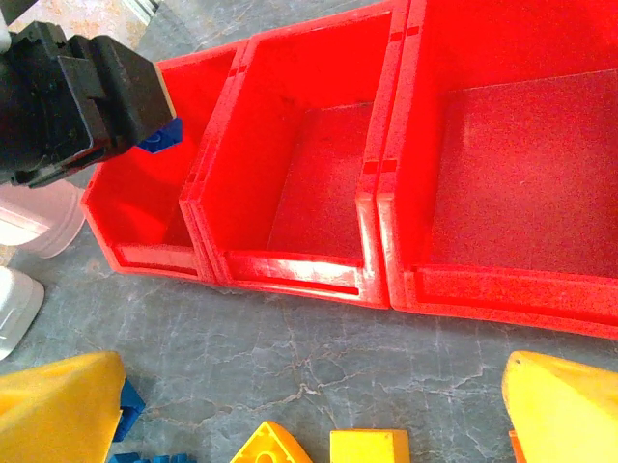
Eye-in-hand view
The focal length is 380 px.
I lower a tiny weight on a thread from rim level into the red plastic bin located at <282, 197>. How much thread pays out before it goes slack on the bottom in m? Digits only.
0.076
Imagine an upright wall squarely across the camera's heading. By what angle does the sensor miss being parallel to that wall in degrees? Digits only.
53
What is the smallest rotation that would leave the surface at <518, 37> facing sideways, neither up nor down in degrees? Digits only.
2
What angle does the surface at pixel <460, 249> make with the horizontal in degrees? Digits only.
1
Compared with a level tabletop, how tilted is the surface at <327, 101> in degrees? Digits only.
89
